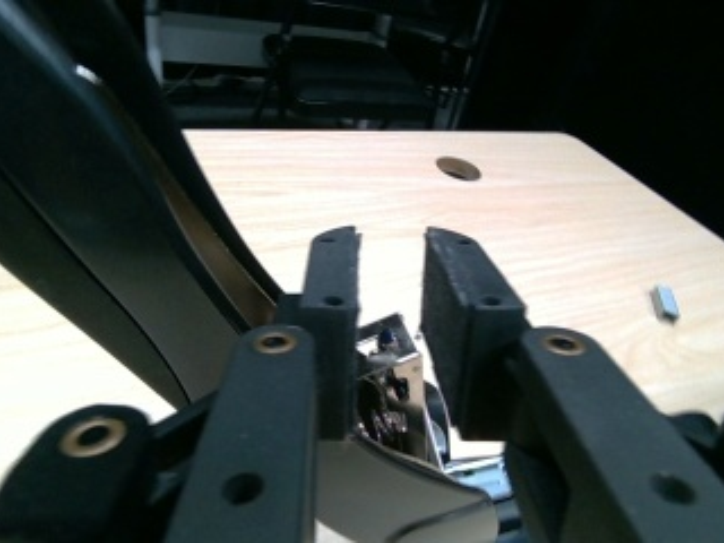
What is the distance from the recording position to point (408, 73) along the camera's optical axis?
1366mm

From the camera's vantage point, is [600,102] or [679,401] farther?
[600,102]

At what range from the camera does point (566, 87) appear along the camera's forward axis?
1306 mm

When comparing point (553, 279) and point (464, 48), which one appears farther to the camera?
point (464, 48)

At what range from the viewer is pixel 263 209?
0.392 meters

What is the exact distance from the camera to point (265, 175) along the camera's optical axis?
0.432 m

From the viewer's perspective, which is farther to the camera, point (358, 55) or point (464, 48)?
point (358, 55)

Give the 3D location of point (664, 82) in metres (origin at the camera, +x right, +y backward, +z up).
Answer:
(0.669, -1.086, 0.419)

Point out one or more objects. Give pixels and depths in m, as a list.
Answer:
- strip [666,302]: 0.399 m

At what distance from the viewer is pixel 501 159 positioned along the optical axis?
1.869 ft

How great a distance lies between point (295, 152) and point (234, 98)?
5.529 ft

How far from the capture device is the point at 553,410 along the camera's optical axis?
6.2 cm

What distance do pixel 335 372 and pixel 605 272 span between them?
41.3cm

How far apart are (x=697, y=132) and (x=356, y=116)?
766 mm

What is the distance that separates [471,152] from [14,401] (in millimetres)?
487

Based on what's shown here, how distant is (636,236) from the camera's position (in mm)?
498

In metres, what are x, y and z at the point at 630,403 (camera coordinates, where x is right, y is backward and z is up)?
(0.033, -0.061, -0.016)

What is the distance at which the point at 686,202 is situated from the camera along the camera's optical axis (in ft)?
3.511
